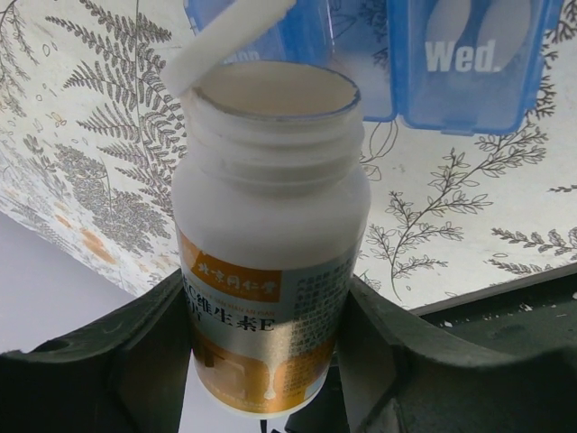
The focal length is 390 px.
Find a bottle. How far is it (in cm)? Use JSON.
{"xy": [270, 194], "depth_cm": 7.8}
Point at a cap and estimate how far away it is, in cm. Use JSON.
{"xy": [197, 60], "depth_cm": 7.1}
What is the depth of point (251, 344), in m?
0.103
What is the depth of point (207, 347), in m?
0.113
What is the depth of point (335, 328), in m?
0.117
